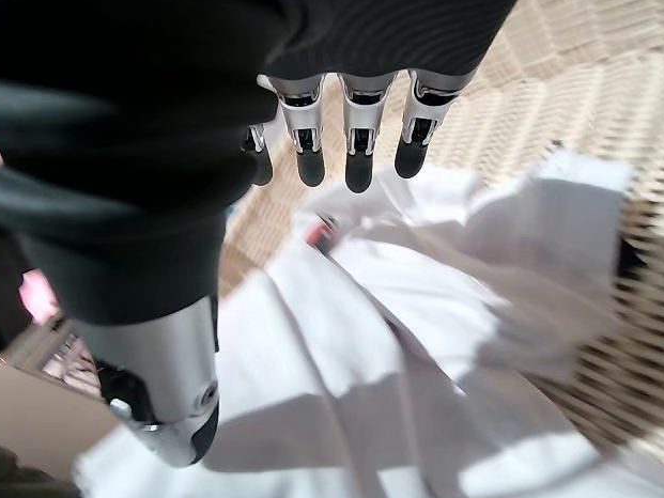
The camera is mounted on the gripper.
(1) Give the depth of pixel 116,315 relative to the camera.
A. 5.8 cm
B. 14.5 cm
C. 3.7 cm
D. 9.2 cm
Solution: A
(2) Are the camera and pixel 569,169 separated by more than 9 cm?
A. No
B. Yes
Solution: B
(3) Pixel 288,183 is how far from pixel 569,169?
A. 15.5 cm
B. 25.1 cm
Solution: B
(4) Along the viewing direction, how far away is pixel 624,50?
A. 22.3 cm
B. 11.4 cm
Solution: A
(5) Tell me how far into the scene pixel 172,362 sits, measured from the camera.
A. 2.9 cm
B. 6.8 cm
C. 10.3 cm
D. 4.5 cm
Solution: B
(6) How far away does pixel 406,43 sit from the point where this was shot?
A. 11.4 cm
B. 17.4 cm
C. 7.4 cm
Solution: C
